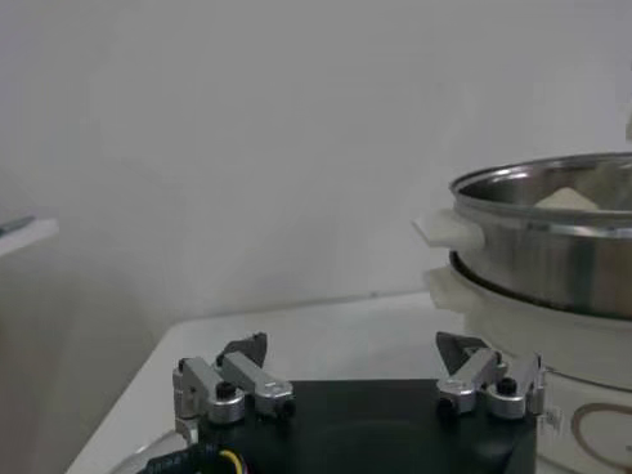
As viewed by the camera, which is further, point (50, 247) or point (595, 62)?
point (50, 247)

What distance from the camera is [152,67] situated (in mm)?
643

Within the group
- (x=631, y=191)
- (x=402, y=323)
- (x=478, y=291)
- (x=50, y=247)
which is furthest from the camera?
(x=50, y=247)

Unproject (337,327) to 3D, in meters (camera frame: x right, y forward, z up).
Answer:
(0.033, 0.630, -0.135)

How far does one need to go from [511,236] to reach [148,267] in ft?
1.942

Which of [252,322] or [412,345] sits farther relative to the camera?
[252,322]

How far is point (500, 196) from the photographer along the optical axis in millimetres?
473

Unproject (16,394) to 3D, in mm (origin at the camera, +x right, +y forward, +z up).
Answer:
(-548, 782, -288)

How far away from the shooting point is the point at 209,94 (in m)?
0.650

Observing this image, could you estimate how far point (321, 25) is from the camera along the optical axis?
0.621 meters

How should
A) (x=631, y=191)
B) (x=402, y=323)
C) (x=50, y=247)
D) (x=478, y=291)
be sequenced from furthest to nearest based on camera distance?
(x=50, y=247), (x=402, y=323), (x=631, y=191), (x=478, y=291)

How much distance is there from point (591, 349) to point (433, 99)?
0.456m

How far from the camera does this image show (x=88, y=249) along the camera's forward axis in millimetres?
714

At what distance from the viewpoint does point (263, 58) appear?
63.5 centimetres

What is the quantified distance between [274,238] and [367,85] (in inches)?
11.05

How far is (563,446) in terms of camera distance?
31.7 centimetres

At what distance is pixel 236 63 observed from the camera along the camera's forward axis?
2.092 ft

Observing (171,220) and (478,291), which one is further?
(171,220)

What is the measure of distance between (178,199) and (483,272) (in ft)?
1.651

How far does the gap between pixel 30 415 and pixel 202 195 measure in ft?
1.767

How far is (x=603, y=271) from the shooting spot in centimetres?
26.7

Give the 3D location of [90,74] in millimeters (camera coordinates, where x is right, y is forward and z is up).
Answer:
(-340, 648, 245)

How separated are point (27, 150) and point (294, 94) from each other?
16.90 inches
